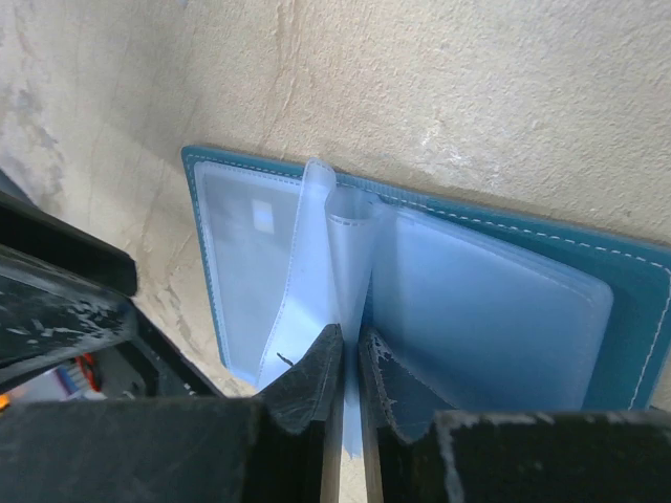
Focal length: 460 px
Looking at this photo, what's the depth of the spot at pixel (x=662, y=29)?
0.077 m.
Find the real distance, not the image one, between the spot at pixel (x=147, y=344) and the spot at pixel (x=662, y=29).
0.274 m.
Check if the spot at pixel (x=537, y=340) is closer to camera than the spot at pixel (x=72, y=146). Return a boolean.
True
